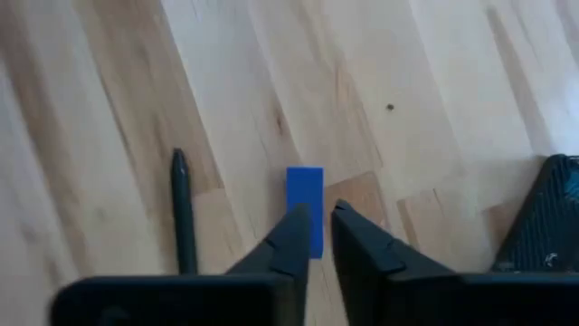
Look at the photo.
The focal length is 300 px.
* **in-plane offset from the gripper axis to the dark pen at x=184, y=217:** 70 millimeters to the left, then 26 millimeters down
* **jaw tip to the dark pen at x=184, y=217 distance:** 85 millimeters
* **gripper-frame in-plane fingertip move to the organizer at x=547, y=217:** 132 millimeters to the right, then 31 millimeters down
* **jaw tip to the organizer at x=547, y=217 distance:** 145 millimeters
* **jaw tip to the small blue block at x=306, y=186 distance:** 40 millimeters
